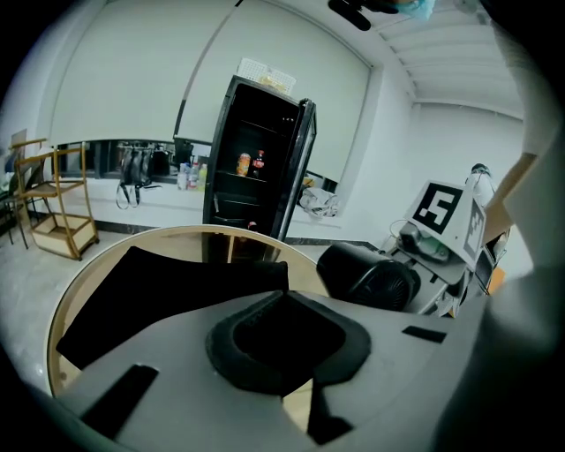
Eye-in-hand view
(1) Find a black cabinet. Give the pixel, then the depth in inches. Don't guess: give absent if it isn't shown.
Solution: (260, 168), 28.1 inches
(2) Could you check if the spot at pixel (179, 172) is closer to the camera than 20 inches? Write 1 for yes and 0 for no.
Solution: 0
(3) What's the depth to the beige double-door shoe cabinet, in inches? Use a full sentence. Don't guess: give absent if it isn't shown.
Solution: absent
